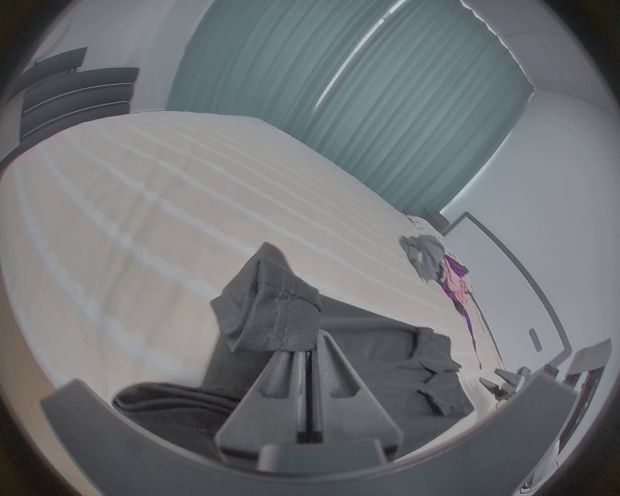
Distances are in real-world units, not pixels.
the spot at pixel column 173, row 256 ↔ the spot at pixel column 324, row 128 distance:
1.59 meters
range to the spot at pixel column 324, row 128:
1.29 meters
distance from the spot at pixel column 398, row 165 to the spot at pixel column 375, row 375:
1.71 meters
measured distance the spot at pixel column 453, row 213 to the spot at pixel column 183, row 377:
2.08 meters
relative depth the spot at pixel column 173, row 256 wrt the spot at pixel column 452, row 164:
-1.08 meters
